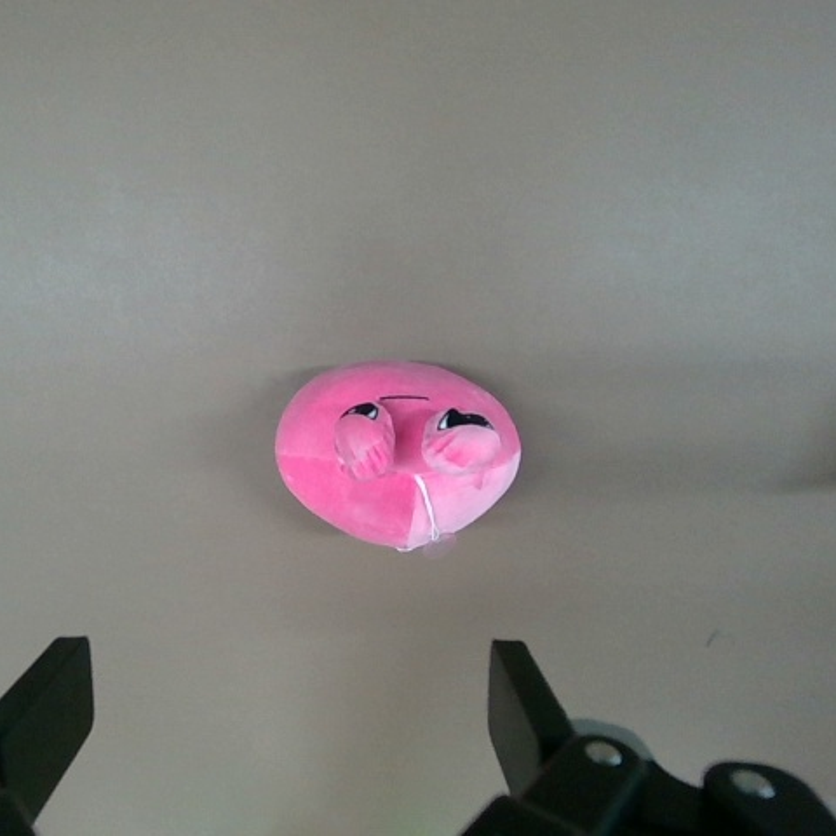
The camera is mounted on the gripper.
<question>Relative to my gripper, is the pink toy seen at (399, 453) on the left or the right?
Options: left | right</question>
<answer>right</answer>
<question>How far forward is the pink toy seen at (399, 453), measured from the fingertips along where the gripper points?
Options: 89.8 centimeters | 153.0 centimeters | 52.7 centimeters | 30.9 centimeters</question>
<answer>30.9 centimeters</answer>
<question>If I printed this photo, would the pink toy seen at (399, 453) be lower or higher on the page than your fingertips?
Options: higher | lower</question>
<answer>higher</answer>
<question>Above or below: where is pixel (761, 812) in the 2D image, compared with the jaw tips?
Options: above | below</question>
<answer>below</answer>
